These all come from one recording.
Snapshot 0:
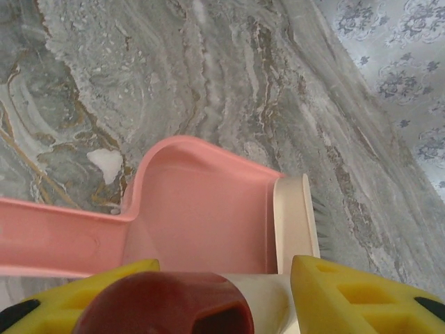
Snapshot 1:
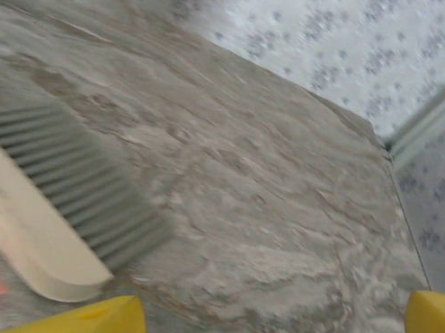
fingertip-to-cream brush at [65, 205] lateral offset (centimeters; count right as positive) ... -15.0
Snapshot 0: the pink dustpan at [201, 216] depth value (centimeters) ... 18.1
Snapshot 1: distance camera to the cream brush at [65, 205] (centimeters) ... 25.1
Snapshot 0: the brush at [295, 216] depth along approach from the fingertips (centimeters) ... 8.6
